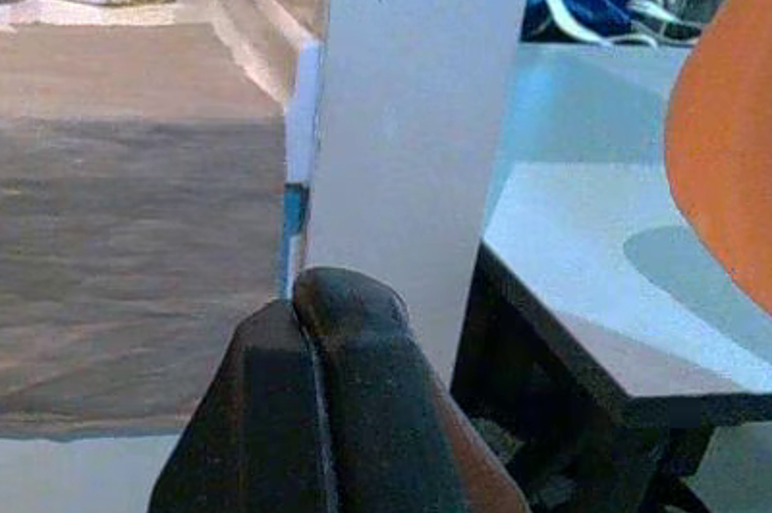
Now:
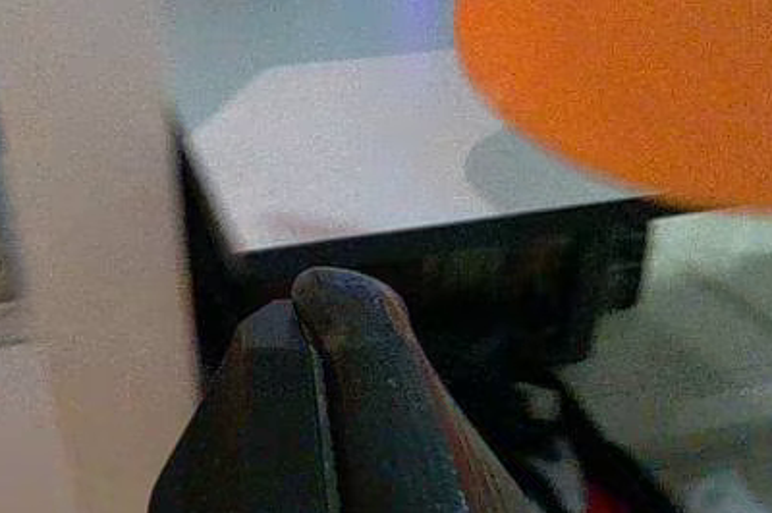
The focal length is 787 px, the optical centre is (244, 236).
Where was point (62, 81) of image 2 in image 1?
[389, 169]
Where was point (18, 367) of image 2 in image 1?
hidden
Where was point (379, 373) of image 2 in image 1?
on the gripper
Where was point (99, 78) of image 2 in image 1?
[425, 169]
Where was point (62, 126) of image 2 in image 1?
[375, 214]
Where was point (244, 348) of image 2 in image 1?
on the gripper
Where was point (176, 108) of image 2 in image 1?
hidden
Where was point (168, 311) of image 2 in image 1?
hidden
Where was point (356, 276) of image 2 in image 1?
on the gripper
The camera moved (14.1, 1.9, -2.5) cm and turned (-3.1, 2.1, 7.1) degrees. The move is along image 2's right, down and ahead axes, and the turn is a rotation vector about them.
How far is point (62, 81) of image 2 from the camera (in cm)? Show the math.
Match in image 1: (389, 169)
Lens distortion: small
With the camera's turn undone = (389, 169) rotated by (3.1, -2.1, -7.1) degrees = (348, 111)
Parallax in x = 348 − 62 = 286 px
Pixels from centre = 348 − 244 = 104 px
Depth = (focal length × move right − pixels from centre × move ahead) ÷ parallax = (787 × 14.1 − 104 × (-2.5)) ÷ 286 = (11096.7 − (-260)) ÷ 286 = 11356.7 ÷ 286 = 39.7 cm
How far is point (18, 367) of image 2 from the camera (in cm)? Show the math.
Match in image 1: hidden, so can't triangulate
Depth by eye ≈ 48.8 cm
